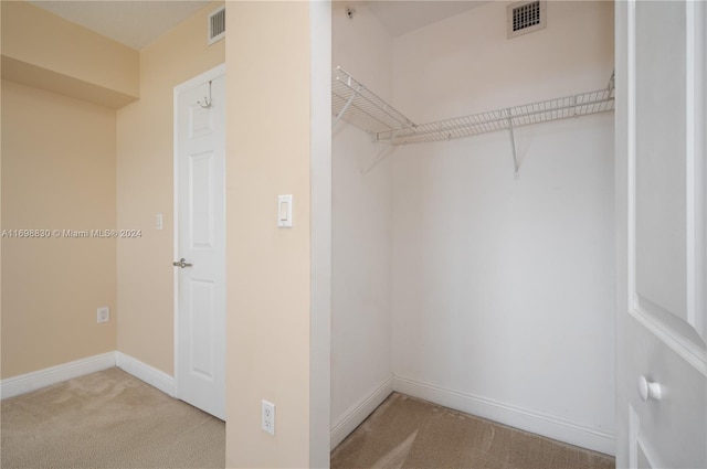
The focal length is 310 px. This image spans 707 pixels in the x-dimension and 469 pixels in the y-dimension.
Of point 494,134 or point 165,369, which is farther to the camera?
point 165,369

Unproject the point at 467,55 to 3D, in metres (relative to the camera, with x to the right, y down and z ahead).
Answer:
(0.76, -1.19, 2.06)

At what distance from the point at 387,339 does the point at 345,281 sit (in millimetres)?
716

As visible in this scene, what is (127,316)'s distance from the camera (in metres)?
2.71

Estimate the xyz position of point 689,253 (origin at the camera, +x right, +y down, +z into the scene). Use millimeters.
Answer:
(446, 25, 410)

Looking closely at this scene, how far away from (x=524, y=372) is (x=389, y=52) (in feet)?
7.78

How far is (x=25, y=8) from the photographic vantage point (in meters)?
2.04

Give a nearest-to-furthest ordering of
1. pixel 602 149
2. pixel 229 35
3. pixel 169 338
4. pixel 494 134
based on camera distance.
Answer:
pixel 229 35, pixel 602 149, pixel 494 134, pixel 169 338

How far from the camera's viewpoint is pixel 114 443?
69.8 inches

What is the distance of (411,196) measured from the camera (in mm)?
2277

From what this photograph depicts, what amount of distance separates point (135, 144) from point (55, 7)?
37.5 inches

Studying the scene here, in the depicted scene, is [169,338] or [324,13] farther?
[169,338]

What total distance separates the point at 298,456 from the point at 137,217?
7.80 feet

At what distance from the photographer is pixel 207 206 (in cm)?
213

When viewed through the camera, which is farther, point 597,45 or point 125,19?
point 125,19

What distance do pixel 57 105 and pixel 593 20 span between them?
3754mm

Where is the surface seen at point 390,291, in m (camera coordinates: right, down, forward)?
(0.28, 0.44, 2.36)

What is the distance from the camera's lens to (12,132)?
2275 mm

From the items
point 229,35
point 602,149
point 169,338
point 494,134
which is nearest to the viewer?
point 229,35

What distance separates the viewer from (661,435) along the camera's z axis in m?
0.49

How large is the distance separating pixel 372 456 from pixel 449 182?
172 cm

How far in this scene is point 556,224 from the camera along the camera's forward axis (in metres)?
1.80

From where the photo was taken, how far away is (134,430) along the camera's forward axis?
1.88m
